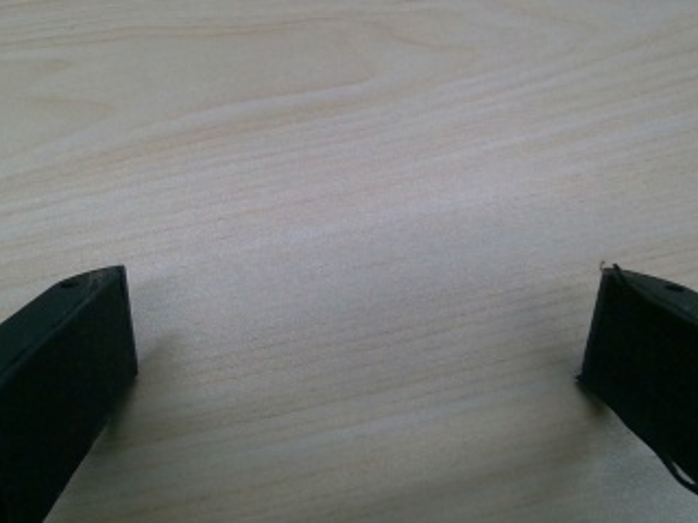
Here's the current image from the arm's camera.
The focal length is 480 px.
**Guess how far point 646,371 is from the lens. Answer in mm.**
80 millimeters

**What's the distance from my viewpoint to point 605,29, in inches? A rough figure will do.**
6 inches

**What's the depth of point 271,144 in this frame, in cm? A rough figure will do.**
13 centimeters

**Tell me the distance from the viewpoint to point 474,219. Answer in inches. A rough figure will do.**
5 inches

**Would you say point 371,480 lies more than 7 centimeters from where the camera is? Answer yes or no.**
Yes

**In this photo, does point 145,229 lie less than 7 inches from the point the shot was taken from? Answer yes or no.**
Yes

